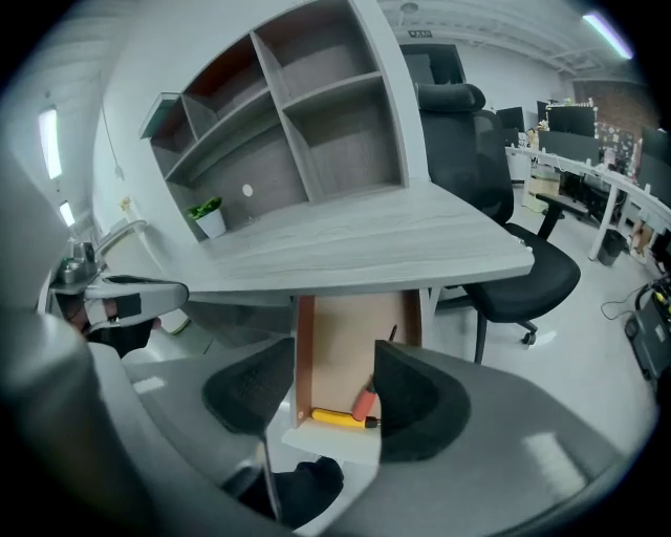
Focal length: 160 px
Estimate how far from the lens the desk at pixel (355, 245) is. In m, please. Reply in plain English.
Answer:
The camera is separated from the desk at pixel (355, 245) by 0.200 m.
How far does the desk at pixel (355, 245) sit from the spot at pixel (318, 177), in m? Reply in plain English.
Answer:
Going straight from the spot at pixel (318, 177) to the desk at pixel (355, 245) covers 0.388 m.
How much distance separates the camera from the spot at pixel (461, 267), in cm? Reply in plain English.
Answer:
The camera sees the spot at pixel (461, 267) at a depth of 12.0 cm.
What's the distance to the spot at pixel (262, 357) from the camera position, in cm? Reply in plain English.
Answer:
The estimated depth of the spot at pixel (262, 357) from the camera is 6.4 cm.
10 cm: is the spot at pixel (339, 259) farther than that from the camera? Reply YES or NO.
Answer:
YES
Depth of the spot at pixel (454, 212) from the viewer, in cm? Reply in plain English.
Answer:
Relative to the camera, the spot at pixel (454, 212) sits at a depth of 19.8 cm.
